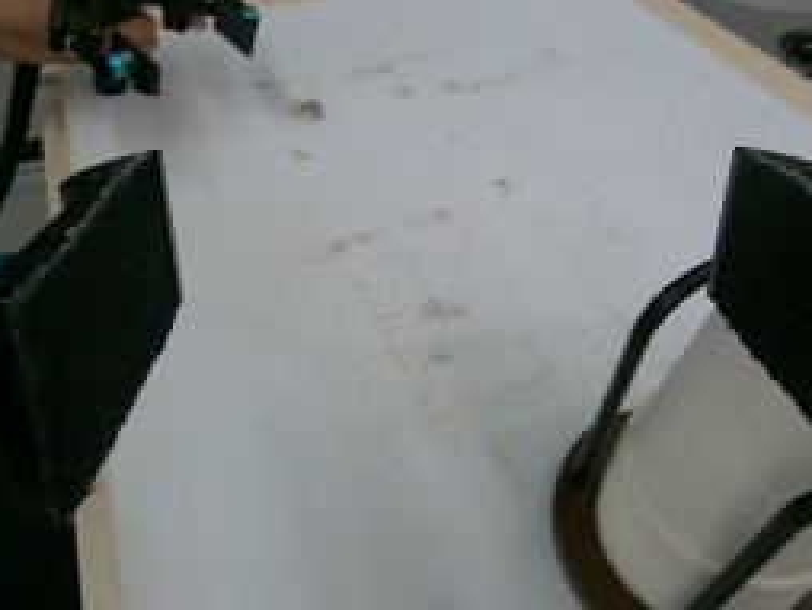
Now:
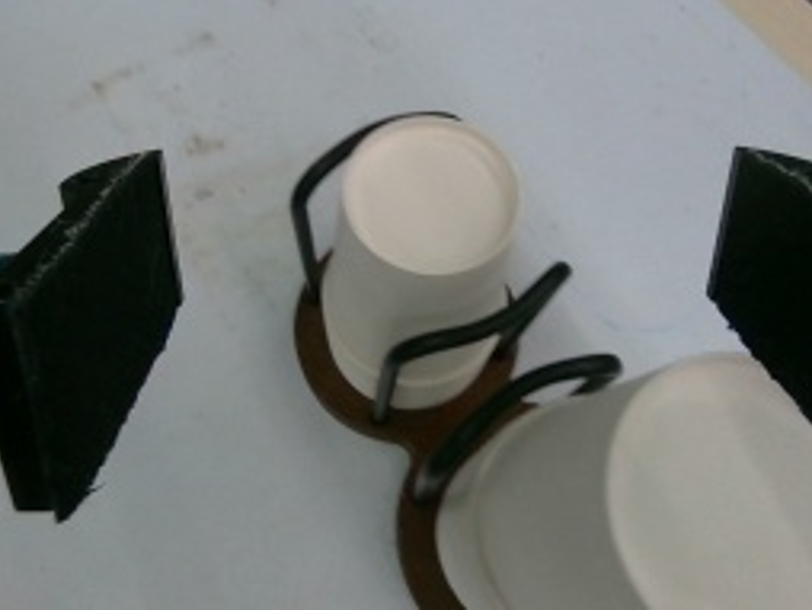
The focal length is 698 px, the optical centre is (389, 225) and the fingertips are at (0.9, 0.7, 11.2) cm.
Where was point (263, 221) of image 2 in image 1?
[507, 393]
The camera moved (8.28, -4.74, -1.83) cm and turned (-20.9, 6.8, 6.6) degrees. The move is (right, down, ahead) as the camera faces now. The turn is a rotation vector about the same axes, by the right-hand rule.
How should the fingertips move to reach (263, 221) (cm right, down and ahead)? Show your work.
Match in image 1: (507, 393)
Lens distortion: small
Without the rotation = (507, 393) rotated by (20.9, -6.8, -6.6) degrees = (424, 125)
Parallax in x = 424 − 263 = 161 px
Pixels from centre = 424 − 389 = 35 px
Depth = (focal length × move right − pixels from centre × move ahead) / parallax = (698 × 8.28 − 35 × (-1.83)) / 161 = (5779.44 − (-64.05)) / 161 = 5843.49 / 161 = 36.3 cm
Right of the camera = (x − centre x) × depth / focal length = (263 − 389) × 36.3 / 698 = -6.6 cm
Down from the camera = (y − centre y) × depth / focal length = (221 − 225) × 36.3 / 698 = -0.2 cm
From the fingertips = (right, down, depth) − fingertips = (-6.6, -0.2, 36.3) − (0.9, 0.7, 11.2) = (-7.5, -0.9, 25.1) cm
Between the fingers? no
